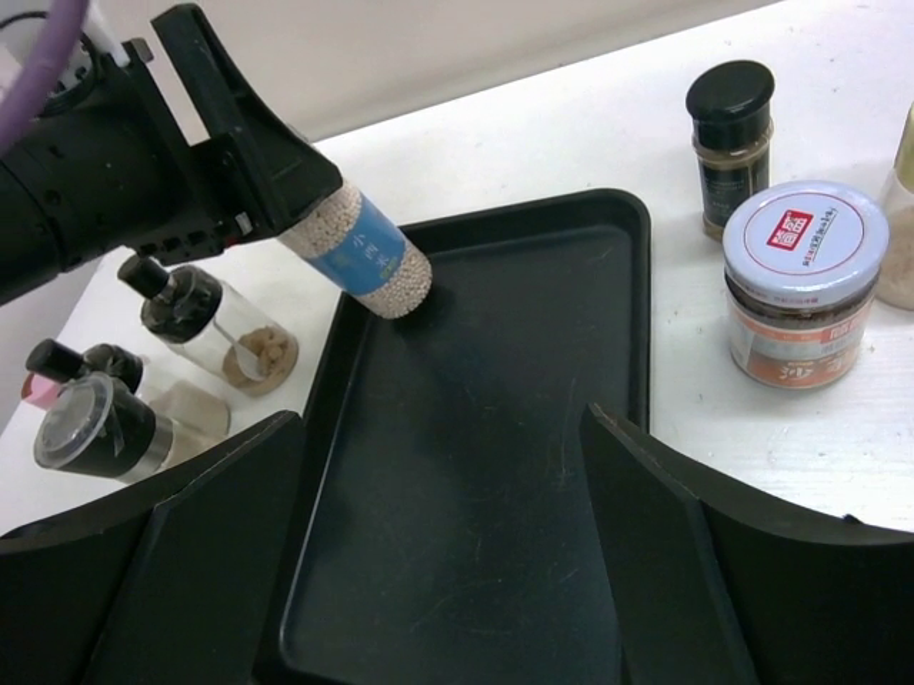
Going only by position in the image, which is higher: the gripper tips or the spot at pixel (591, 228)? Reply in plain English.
The spot at pixel (591, 228) is higher in the image.

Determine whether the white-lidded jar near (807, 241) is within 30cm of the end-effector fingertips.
yes

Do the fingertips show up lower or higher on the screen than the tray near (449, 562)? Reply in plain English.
The fingertips are higher in the shot.

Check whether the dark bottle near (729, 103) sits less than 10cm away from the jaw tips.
no

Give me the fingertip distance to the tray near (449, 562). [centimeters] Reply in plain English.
About 21.0cm from the tray near (449, 562).

